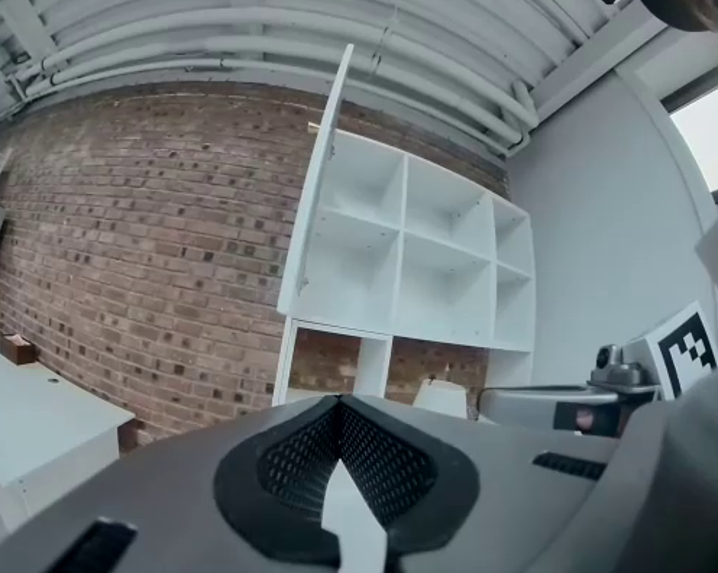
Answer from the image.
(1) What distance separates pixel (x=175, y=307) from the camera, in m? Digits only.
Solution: 0.680
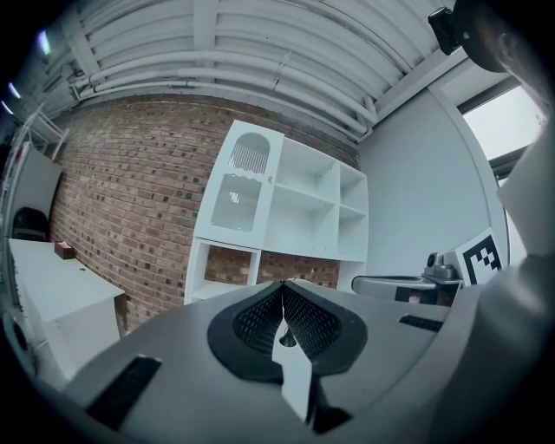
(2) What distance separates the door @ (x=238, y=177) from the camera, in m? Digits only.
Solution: 0.577
